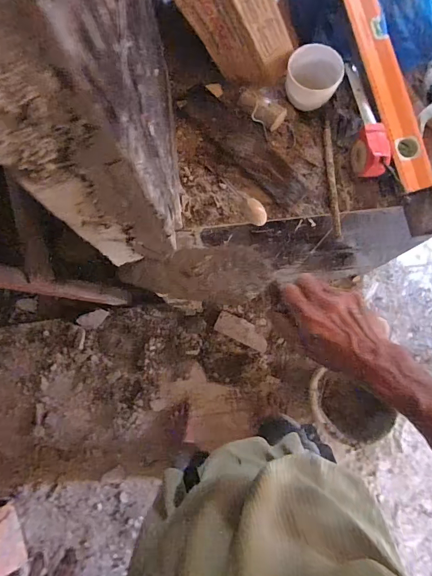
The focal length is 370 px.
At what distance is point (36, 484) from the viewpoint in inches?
50.69

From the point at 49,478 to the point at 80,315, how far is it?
0.530 m

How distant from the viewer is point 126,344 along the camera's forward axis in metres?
1.360

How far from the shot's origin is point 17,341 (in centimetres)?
135.1

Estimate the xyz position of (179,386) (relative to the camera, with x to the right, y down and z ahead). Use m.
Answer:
(-0.130, 0.329, 1.336)

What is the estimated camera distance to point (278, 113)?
25.20 inches

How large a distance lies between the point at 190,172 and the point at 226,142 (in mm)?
93

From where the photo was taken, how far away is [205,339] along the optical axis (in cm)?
135.2

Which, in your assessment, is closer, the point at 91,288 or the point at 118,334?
the point at 91,288

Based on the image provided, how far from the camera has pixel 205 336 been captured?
4.431ft

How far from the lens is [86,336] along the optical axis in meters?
1.356

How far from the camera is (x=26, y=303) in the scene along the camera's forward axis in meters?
1.379

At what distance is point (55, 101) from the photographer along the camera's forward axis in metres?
0.195

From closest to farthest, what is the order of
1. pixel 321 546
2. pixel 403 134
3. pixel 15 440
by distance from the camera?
pixel 321 546 → pixel 403 134 → pixel 15 440

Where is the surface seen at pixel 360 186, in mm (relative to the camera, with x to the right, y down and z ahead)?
(260, -187, 655)

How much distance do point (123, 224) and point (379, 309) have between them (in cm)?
122.5

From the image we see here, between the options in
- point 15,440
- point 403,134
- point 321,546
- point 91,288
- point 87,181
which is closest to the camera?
point 87,181

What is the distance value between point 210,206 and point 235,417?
3.018 ft

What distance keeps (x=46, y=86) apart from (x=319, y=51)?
595mm

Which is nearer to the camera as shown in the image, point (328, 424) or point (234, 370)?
point (328, 424)

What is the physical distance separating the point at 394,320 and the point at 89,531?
4.068 feet

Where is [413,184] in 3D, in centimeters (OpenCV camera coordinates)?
(34.2, -18.4, 63.1)

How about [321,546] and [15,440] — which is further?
[15,440]
